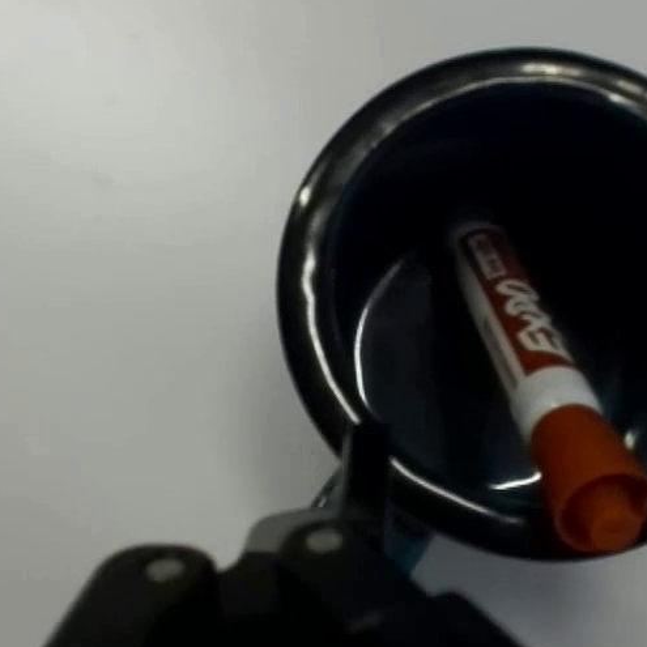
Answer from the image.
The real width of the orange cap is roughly 1.8 cm.
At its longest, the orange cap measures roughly 2.9 cm.
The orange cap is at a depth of 17.3 cm.
